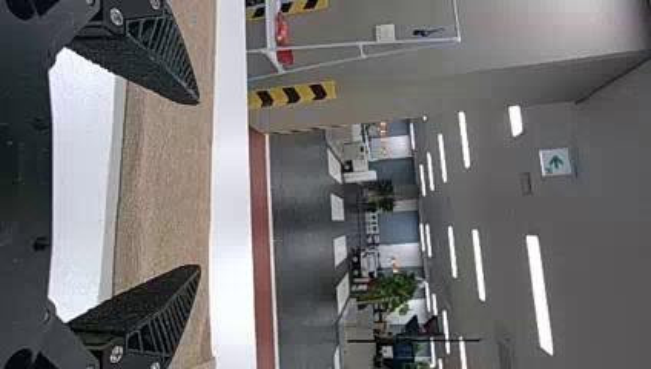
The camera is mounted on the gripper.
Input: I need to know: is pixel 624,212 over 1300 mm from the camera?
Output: Yes
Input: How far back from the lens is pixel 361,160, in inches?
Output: About 345.3 in
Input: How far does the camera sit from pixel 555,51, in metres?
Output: About 1.990 m
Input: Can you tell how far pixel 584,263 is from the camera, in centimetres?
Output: About 277.7 cm
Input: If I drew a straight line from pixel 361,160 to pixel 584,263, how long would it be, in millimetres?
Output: About 6265 mm
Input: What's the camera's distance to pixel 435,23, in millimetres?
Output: About 2146 mm
